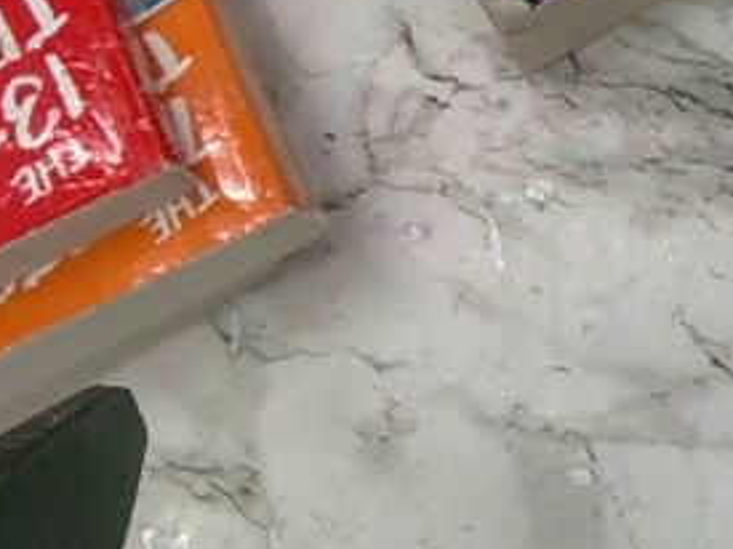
real distance the surface at column 670, row 502 to the surface at column 531, row 73 (centimeters) ... 12
the orange book @ column 113, row 262 depth value (centimeters) ... 28
Euclidean the surface at column 579, row 273–the surface at column 430, row 257 (centimeters) ... 4
